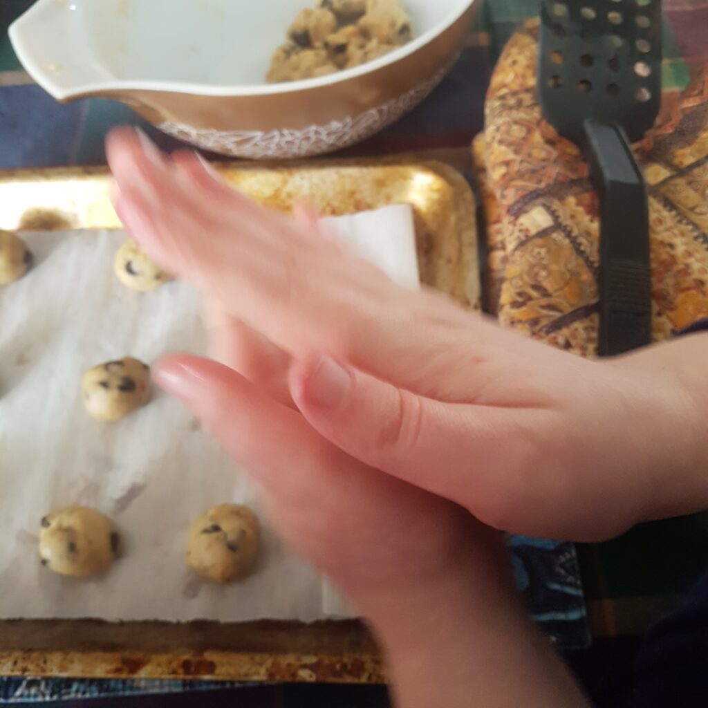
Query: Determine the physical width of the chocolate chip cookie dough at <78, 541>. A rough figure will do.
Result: Maybe 3 centimetres.
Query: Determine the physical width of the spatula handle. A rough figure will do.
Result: Maybe 2 centimetres.
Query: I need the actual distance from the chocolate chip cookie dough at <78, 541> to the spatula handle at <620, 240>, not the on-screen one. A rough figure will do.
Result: 27 centimetres or so.
